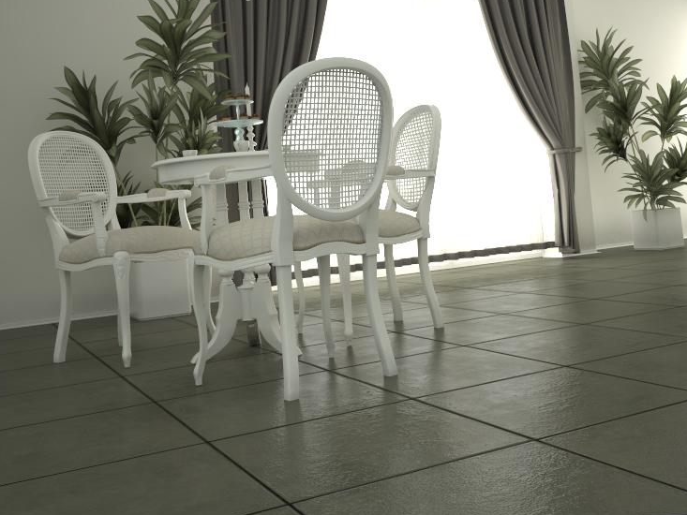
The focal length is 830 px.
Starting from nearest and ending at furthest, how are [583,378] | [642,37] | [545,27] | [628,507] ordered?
[628,507] < [583,378] < [545,27] < [642,37]

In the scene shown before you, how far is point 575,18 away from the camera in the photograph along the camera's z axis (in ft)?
25.4

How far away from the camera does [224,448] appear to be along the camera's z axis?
85.7 inches

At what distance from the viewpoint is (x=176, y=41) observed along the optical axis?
5071mm

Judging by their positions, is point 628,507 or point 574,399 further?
point 574,399

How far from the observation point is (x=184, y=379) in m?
3.15

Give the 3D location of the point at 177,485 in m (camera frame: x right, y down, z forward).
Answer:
(-0.36, 0.49, 1.91)

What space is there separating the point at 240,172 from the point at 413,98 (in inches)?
162

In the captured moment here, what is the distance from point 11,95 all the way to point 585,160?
4807 mm

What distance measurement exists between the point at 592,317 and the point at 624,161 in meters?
4.78

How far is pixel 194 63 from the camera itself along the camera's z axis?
513 centimetres

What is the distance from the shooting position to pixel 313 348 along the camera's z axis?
3.58 metres

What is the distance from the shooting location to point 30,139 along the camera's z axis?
17.9 ft

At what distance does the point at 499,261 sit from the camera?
732cm

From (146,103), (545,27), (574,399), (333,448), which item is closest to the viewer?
(333,448)

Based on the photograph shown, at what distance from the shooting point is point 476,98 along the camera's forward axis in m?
6.81

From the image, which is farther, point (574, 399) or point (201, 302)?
point (201, 302)

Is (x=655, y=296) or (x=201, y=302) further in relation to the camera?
(x=655, y=296)

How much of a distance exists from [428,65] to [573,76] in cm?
157

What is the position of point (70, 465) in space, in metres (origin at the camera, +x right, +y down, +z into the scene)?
(-0.67, 0.50, 2.16)

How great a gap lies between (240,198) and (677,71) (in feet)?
20.8

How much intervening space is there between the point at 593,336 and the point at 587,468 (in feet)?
5.18

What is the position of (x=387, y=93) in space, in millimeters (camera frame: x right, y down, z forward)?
(147, -551, 2734)
